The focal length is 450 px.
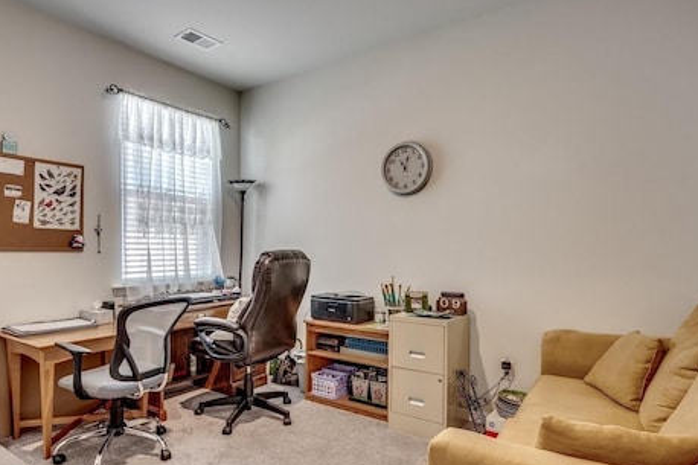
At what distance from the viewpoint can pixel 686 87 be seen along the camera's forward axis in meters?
2.71

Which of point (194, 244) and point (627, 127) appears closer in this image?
point (627, 127)

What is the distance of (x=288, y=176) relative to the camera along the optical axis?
429 centimetres

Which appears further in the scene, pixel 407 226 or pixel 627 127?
pixel 407 226

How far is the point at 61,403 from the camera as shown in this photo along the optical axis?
2.97m

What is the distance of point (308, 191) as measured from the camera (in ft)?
13.6

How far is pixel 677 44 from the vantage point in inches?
108

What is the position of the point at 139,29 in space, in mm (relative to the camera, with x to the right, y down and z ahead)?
(-1577, -1517, 3231)

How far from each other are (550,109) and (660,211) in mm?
884

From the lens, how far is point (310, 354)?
12.0ft

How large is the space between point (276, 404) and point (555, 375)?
1.95 metres

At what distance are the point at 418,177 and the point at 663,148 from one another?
58.1 inches

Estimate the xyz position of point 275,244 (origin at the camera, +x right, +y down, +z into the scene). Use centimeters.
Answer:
(-74, 12, 438)

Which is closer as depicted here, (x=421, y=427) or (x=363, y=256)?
(x=421, y=427)

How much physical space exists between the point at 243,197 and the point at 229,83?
3.76 ft

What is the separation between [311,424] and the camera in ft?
10.1

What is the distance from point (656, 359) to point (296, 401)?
2.38 metres

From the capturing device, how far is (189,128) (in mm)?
3985

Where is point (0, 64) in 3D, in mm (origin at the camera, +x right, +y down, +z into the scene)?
(-2252, -1083, 2691)

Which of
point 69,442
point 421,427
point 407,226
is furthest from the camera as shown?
point 407,226

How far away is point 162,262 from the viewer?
370 cm

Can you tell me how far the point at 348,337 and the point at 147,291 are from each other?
1.70 m

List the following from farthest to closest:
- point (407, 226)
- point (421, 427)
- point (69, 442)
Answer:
1. point (407, 226)
2. point (421, 427)
3. point (69, 442)
